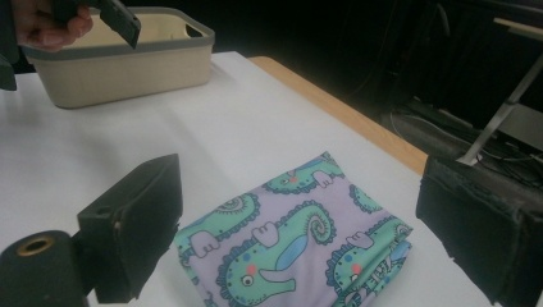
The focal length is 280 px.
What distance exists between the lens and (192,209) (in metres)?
0.29

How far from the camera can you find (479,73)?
1.69 meters

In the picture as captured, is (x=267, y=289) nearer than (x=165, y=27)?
Yes

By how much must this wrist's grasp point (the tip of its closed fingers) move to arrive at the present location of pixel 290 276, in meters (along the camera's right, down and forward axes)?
(0.006, 0.088, 0.099)

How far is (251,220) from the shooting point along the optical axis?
0.25 metres

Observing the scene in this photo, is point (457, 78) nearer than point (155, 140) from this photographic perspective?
No

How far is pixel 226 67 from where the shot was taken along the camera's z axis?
593 mm

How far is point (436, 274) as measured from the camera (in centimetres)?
26.9

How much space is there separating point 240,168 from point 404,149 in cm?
29.6

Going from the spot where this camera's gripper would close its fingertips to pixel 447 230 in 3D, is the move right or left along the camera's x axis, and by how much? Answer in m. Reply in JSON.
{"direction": "right", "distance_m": 0.041}

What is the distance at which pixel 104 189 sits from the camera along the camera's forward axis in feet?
0.97

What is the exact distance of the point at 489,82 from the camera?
1.68m

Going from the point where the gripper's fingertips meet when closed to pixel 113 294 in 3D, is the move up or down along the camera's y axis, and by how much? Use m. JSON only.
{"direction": "down", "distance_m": 0.026}

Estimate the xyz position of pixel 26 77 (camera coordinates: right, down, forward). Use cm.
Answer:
(-39.9, -12.4, 45.1)

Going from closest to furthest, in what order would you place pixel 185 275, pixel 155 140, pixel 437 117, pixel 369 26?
pixel 185 275 → pixel 155 140 → pixel 369 26 → pixel 437 117

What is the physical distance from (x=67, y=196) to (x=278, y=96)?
356 millimetres

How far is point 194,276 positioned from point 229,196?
0.10m

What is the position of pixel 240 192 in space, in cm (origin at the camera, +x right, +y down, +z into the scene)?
(-3.5, 4.5, 31.9)

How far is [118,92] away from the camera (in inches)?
16.58

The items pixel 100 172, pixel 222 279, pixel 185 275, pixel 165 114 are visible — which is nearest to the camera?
pixel 222 279

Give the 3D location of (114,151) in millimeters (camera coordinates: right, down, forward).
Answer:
(-194, -2, 344)

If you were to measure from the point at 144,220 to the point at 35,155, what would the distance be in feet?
1.15

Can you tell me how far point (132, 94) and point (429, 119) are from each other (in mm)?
1997

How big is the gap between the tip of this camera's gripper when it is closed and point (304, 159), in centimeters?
27.3

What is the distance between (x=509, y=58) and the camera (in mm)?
1568

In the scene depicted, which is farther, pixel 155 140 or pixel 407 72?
pixel 407 72

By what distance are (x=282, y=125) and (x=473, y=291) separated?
304 mm
